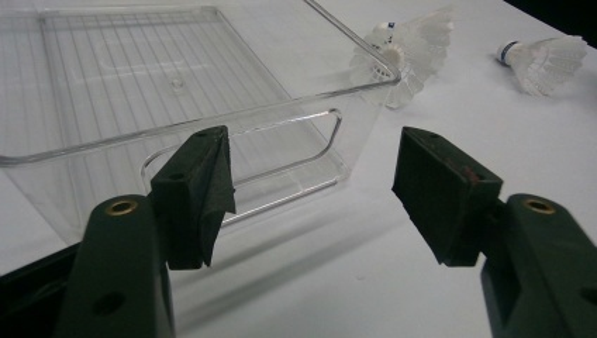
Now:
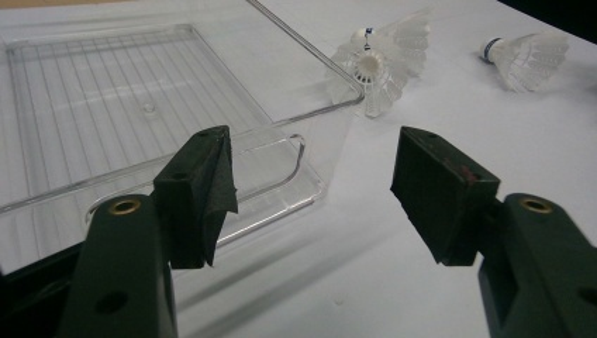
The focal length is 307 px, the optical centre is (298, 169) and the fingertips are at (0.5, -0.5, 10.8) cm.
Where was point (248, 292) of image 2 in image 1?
[273, 264]
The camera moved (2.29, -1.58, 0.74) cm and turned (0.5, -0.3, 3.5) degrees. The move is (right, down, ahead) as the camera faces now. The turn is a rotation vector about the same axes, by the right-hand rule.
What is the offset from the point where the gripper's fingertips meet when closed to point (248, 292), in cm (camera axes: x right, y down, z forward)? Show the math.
Same point in image 1: (273, 264)
Lens distortion: small
With the camera's turn undone = (273, 264) rotated by (-0.5, 0.3, -3.5) degrees = (280, 268)
Parallax in x = 280 - 248 = 32 px
Pixels from centre = 280 - 298 = -18 px
Depth = (focal length * move right - pixels from centre * move ahead) / parallax = (307 * 2.29 - (-18) * 0.74) / 32 = (703.03 - (-13.32)) / 32 = 716.35 / 32 = 22.4 cm
Right of the camera = (x - centre x) * depth / focal length = (248 - 298) * 22.4 / 307 = -3.6 cm
Down from the camera = (y - centre y) * depth / focal length = (292 - 169) * 22.4 / 307 = 9.0 cm
From the fingertips = (right, down, depth) - fingertips = (-3.6, 9.0, 22.4) - (0.5, -0.5, 10.8) = (-4.1, 9.5, 11.6) cm
Between the fingers? no
